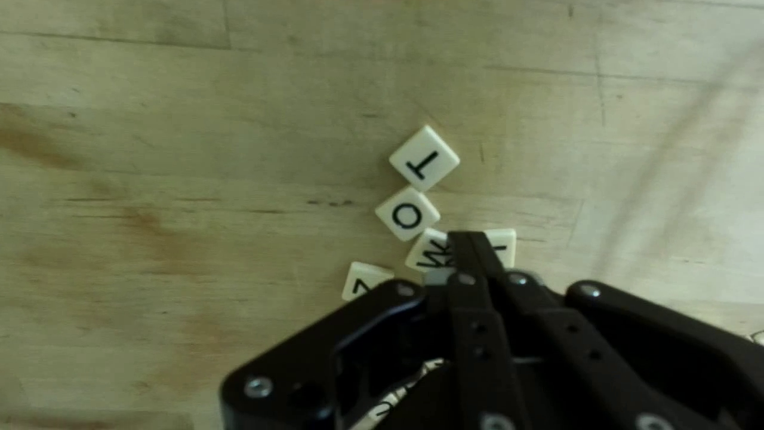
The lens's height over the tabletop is 15 cm.
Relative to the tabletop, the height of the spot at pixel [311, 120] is 0 cm.
